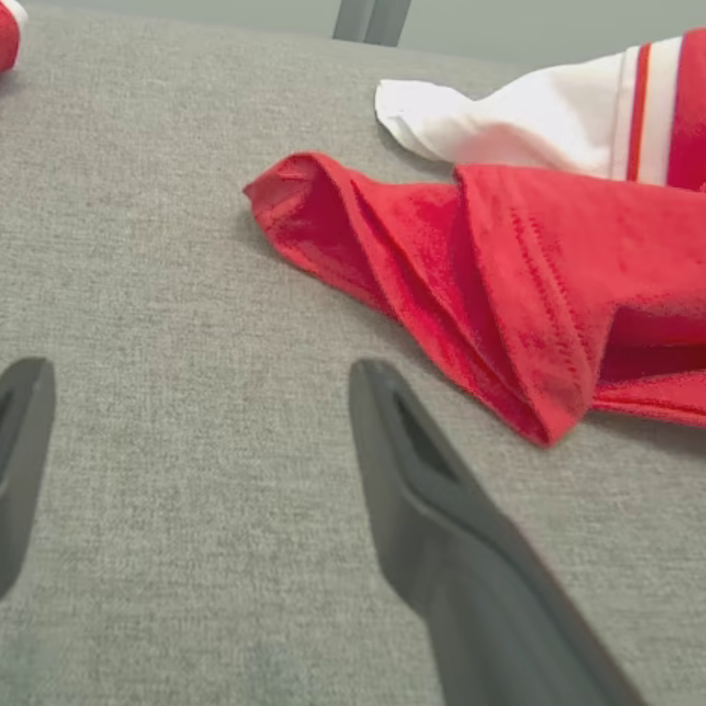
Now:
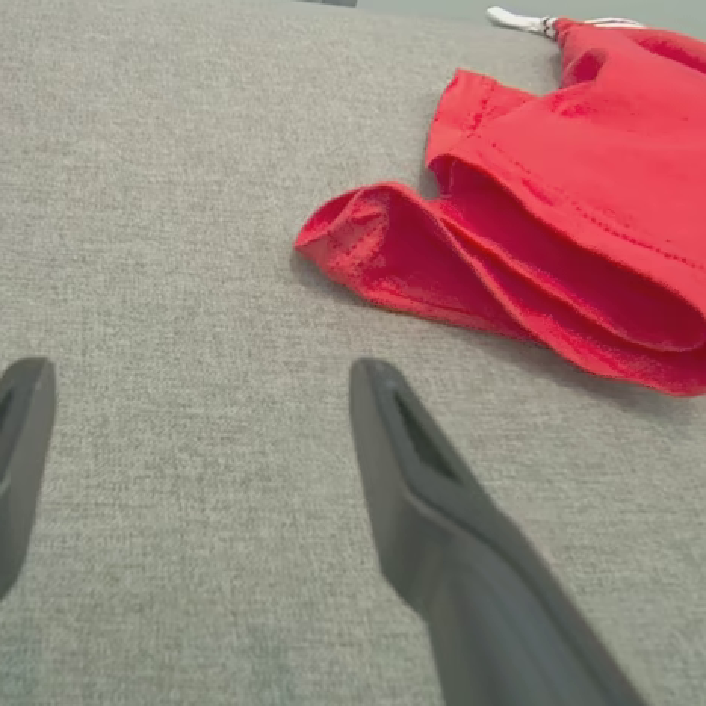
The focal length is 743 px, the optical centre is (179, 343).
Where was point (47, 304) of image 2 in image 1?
[115, 366]
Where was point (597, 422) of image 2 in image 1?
[678, 503]
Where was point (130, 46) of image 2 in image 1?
[189, 92]
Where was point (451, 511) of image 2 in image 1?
on the gripper
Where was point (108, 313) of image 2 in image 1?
[176, 377]
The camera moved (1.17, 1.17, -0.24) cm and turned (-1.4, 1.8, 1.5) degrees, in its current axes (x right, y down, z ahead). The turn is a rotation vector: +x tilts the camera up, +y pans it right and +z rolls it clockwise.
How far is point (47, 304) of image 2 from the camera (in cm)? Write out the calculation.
Same point in image 1: (115, 366)
Lens distortion: small
Corrected for the turn = (115, 366) rotated by (1.4, -1.8, -1.5) degrees = (92, 350)
Shift in y = 350 - 304 = 46 px
Pixels from centre = 350 - 343 = 7 px
Depth = (focal length * move down - pixels from centre * move ahead) / shift = (743 * 1.17 - 7 * (-0.24)) / 46 = (869.31 - (-1.68)) / 46 = 870.99 / 46 = 18.9 cm
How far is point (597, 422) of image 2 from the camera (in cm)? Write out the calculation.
Same point in image 1: (678, 503)
Lens distortion: too large to triangulate
Depth by eye: about 18.4 cm
